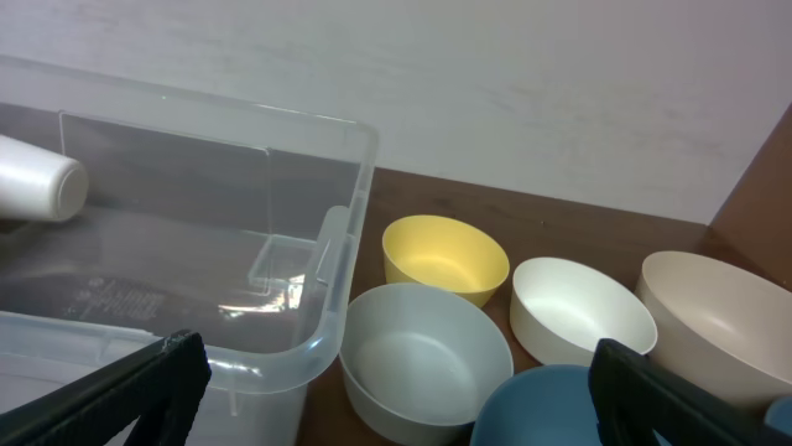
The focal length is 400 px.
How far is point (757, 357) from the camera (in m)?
0.37
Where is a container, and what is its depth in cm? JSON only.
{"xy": [573, 309], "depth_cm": 38.5}
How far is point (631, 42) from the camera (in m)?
0.51
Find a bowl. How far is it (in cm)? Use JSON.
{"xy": [427, 364], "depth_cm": 30.3}
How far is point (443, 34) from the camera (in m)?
0.51
